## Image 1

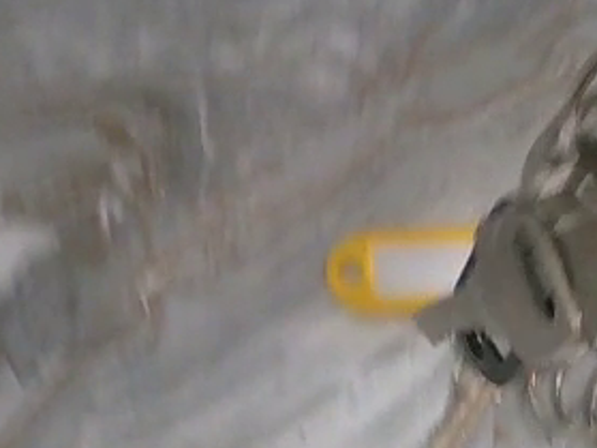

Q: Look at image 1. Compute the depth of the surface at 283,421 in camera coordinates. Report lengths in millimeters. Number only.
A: 192
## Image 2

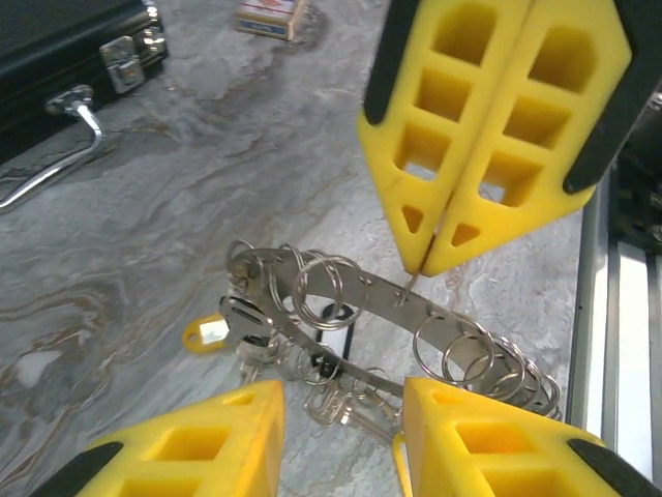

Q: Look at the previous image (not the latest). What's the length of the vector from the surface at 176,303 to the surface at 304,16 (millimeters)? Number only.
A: 89
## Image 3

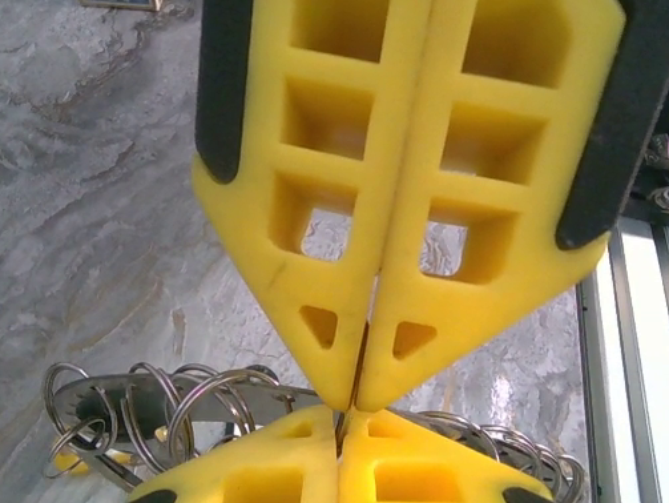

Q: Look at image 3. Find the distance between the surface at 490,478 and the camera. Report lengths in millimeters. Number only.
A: 66
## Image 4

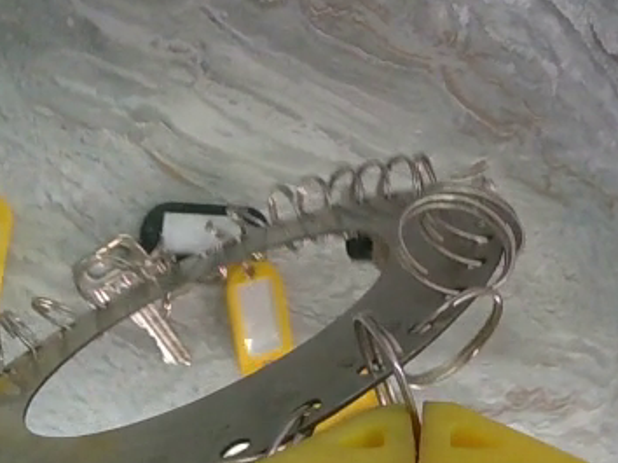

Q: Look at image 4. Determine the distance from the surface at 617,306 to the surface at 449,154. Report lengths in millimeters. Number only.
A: 148
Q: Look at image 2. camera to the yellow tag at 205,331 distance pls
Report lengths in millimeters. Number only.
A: 244
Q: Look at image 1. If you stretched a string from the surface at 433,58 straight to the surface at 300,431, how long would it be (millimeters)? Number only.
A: 108
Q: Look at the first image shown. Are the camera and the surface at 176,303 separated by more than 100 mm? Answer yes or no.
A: yes
